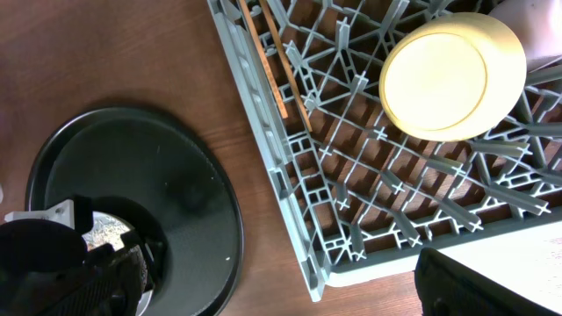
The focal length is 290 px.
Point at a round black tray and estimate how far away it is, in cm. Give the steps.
Pixel: (124, 157)
Edge pixels: (61, 127), (236, 283)
Size in the image = sqrt((236 - 61)^2 + (283 - 127)^2) = 234 px
Physical size: about 34.6 cm
Depth = focal length * physical size / size in the image = 290 * 34.6 / 234 = 42.9 cm
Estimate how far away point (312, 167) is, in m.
0.364
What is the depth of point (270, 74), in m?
0.346
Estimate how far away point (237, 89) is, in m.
0.380
